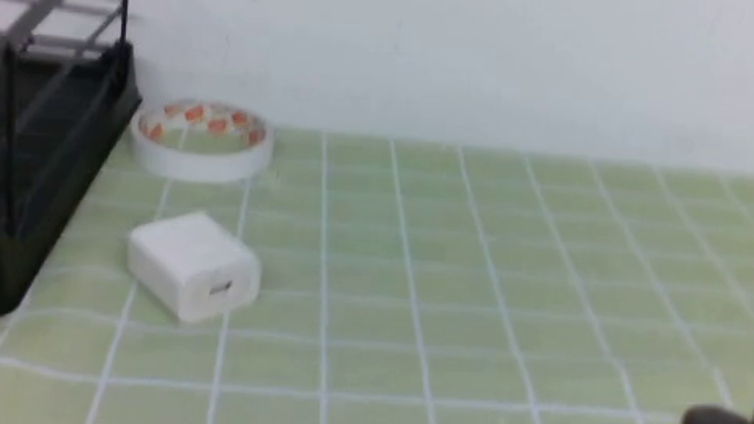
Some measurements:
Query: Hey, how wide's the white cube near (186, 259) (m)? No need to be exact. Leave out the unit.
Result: 0.06
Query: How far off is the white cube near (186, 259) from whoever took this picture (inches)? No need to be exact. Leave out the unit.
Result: 18
